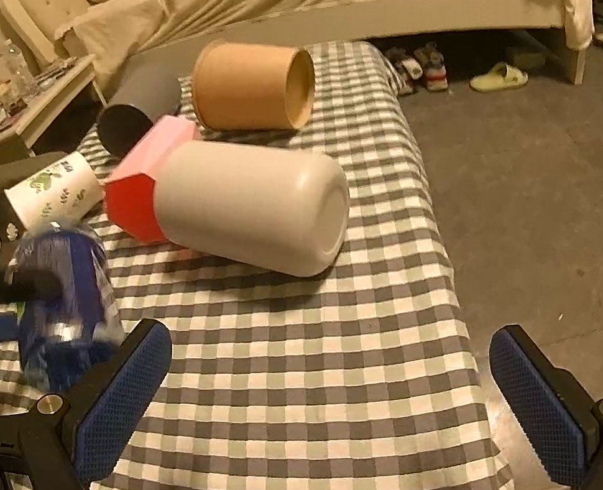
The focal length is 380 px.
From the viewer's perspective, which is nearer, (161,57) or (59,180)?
(59,180)

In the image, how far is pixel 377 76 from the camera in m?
0.37

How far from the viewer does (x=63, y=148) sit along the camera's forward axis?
3.647ft

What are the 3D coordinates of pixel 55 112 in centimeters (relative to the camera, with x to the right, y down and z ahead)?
(-75.8, -37.7, 93.5)

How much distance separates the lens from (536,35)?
1299mm

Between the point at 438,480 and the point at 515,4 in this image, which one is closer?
the point at 438,480

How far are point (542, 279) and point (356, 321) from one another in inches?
27.55

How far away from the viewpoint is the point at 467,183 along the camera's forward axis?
933 mm

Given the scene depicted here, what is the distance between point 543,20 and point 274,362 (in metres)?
1.39

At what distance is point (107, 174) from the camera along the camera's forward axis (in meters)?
0.36

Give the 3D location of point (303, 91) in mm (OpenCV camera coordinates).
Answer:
(0, -138, 328)

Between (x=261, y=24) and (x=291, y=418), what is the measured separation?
1.18m

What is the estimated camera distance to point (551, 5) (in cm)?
90.4

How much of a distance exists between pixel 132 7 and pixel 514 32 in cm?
163.0

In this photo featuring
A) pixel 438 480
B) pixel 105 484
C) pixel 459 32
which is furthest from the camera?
pixel 459 32

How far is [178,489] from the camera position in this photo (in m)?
0.16

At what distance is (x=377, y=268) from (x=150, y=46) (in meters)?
1.28

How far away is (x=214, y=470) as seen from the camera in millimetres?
163

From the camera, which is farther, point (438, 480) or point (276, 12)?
point (276, 12)

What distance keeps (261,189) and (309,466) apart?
0.14 meters

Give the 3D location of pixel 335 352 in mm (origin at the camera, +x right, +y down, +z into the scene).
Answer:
(17, 55, 192)

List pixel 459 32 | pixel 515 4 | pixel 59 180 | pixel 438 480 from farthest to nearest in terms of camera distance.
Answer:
pixel 459 32, pixel 515 4, pixel 59 180, pixel 438 480

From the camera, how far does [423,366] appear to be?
0.569ft
